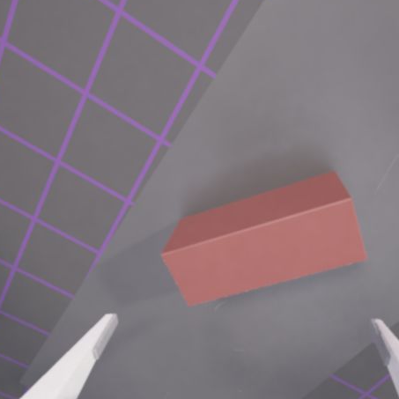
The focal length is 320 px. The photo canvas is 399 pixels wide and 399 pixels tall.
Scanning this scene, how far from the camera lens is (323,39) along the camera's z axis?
0.528ft

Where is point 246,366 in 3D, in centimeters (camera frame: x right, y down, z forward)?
(4.0, 13.9, 26.3)

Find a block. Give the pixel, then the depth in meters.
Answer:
(265, 240), 0.164 meters

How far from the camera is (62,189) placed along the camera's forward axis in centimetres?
22.9

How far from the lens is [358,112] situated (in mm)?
170

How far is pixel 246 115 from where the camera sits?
0.185m

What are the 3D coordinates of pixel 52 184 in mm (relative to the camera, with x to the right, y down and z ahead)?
(-93, -10, 229)

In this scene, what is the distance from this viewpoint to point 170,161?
0.674 ft

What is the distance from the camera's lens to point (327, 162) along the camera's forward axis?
7.28 inches

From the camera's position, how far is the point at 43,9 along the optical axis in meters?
0.186

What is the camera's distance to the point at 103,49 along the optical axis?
0.616 feet
